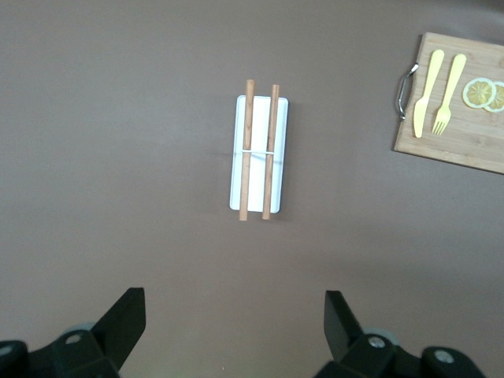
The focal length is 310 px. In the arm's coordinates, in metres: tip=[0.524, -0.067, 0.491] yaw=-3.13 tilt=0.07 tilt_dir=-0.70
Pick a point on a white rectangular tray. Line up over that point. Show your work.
White rectangular tray: pixel (259, 153)
Going straight down, the gripper lands at: (261, 216)
Offset right in the picture ~ -0.002 m
Offset up in the picture ~ 0.117 m
Picture right, in the arm's axes = (cos(yaw), sin(yaw)) = (cos(-3.13), sin(-3.13)) = (-1.000, -0.012)
Picture up, in the arm's axes = (-sin(yaw), cos(yaw)) = (0.012, -1.000)
Move = offset right * picture right + offset up * picture up = -0.002 * (-1.000, -0.012) + 0.117 * (0.012, -1.000) = (0.003, -0.117) m
New position = tip + move = (0.524, -0.067) + (0.003, -0.117) = (0.527, -0.184) m
Distance to move = sqrt(0.003**2 + (-0.117)**2) = 0.117 m
Lined up already (within 0.02 m)? 0.117 >= 0.02, so no
